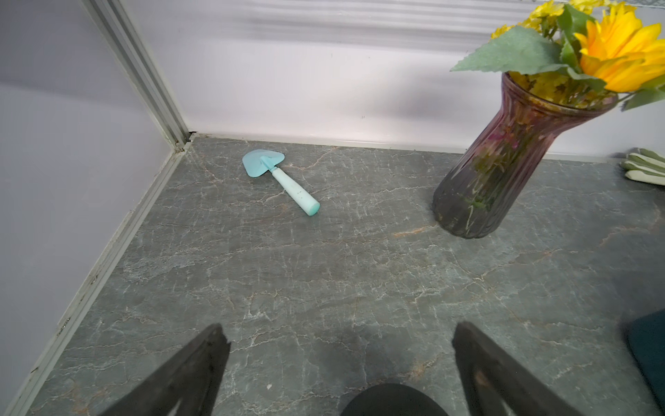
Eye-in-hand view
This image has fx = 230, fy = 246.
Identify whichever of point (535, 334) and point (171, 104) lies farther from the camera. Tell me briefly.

I'd go with point (171, 104).

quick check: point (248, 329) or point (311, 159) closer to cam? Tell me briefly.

Point (248, 329), I think.

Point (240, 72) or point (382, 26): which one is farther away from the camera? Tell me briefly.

Looks like point (240, 72).

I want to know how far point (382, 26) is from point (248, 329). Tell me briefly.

I'd say 45.4 cm.

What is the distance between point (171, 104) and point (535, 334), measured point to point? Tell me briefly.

Straight line: 69.8 cm.

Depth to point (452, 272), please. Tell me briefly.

It's roughly 33.9 cm from the lens.

